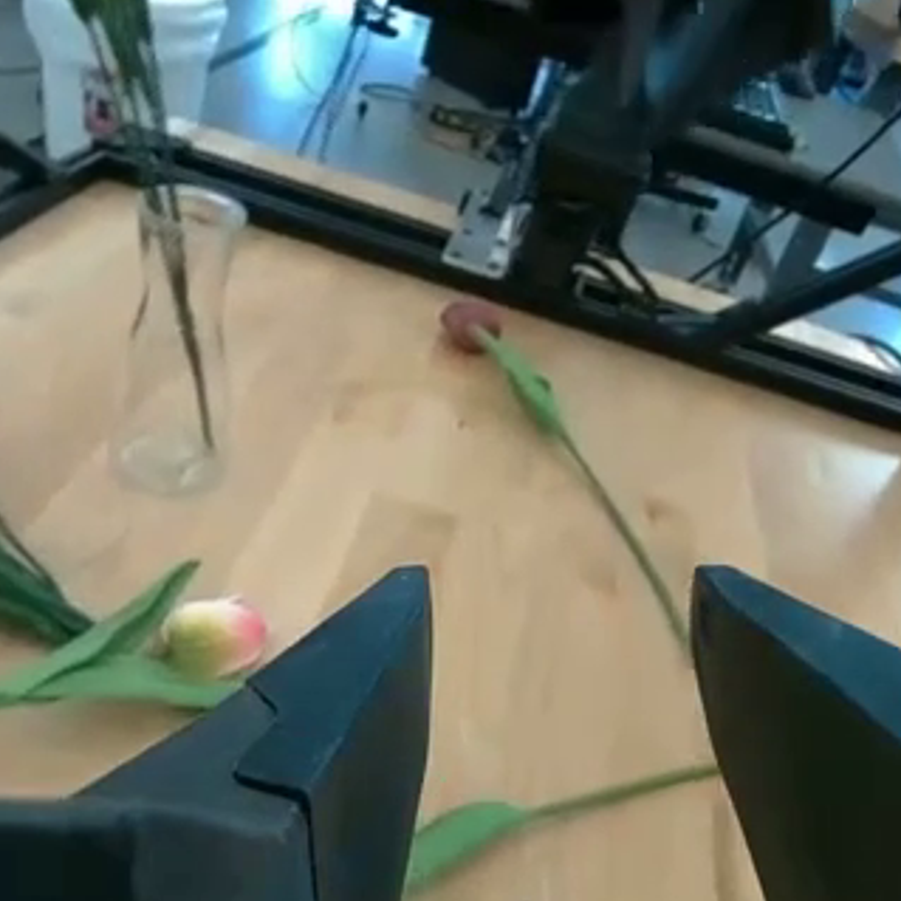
Depth to the pink tulip bud at (216, 628), please. Answer: about 14.3 in
Teleop here, how wide is the pink tulip bud at (216, 628) so I can set the jaws? Answer: about 1.6 in
